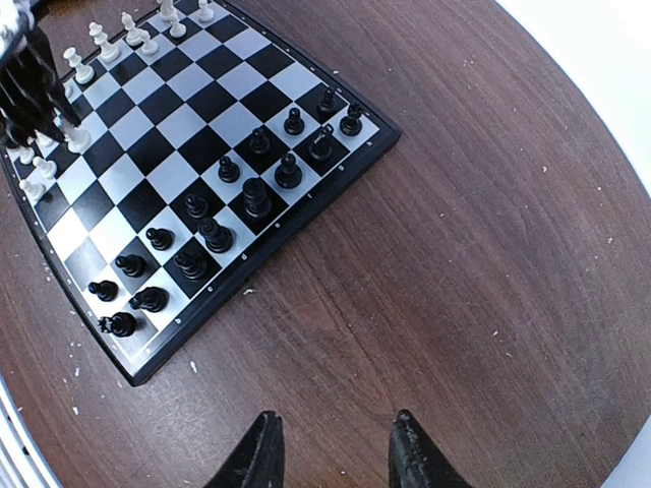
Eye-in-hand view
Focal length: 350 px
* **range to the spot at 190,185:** 235 mm
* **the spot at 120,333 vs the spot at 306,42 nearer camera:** the spot at 120,333
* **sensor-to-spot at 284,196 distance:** 241 mm
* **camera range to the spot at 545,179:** 293 mm
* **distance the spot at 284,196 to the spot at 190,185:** 70 mm
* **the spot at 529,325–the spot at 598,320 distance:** 97 mm
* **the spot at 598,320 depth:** 267 mm
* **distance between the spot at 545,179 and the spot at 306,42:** 270 mm
